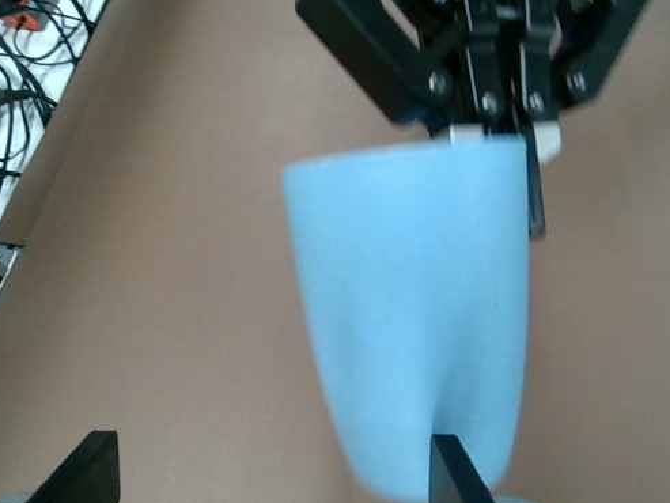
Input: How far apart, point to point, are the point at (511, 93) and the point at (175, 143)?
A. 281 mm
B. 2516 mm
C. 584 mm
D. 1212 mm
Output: C.
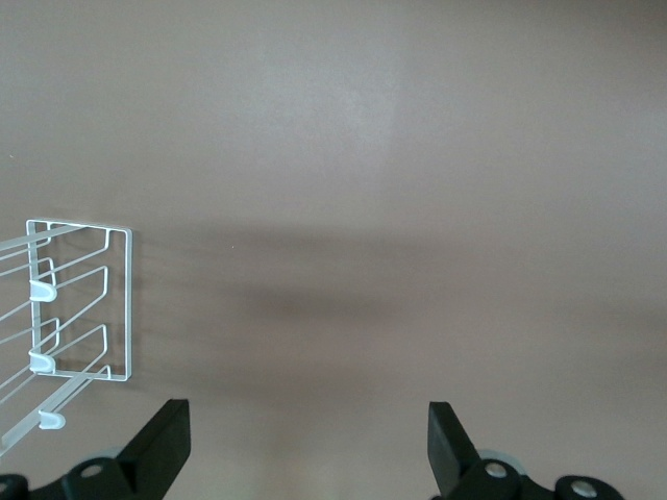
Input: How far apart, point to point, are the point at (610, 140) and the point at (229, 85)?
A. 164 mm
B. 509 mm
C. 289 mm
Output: B.
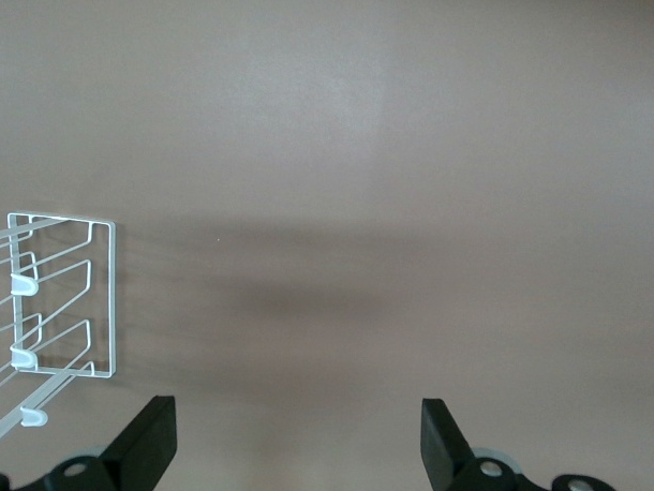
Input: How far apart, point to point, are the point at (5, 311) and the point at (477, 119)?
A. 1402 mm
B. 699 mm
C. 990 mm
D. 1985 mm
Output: B.
